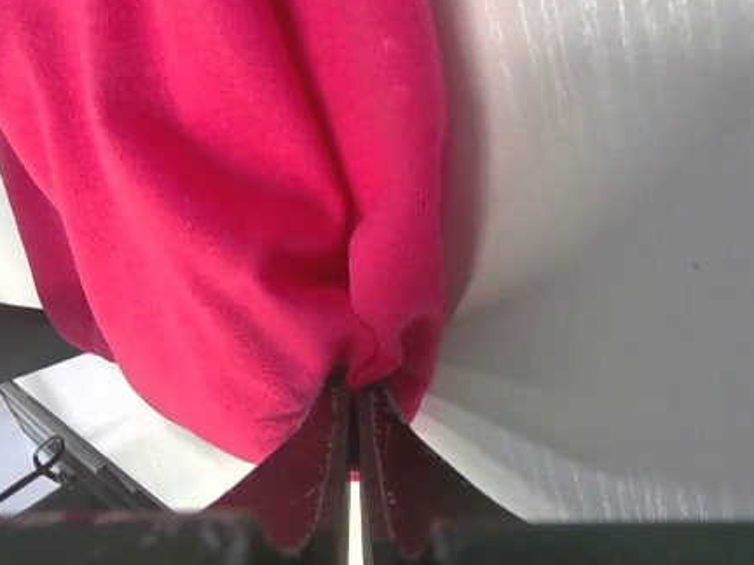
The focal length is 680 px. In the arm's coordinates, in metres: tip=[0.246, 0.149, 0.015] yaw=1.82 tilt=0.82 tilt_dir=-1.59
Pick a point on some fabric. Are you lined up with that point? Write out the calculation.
Fabric: at (203, 142)
Where the gripper would land if lowered straight down: (372, 377)
Error right in the image ~ -0.027 m
Error up in the image ~ 0.053 m
Image right, in the arm's axes = (cos(yaw), sin(yaw)) = (cos(1.82), sin(1.82)) = (-0.247, 0.969)
Image up, in the arm's axes = (-sin(yaw), cos(yaw)) = (-0.969, -0.247)
Move = error right * image right + error up * image up = -0.027 * (-0.247, 0.969) + 0.053 * (-0.969, -0.247) = (-0.045, -0.039) m
Goal = tip + move = (0.246, 0.149) + (-0.045, -0.039) = (0.201, 0.110) m
Distance to move = sqrt((-0.045)**2 + (-0.039)**2) = 0.060 m
Lined up (within 0.02 m)? 0.060 >= 0.02, so no
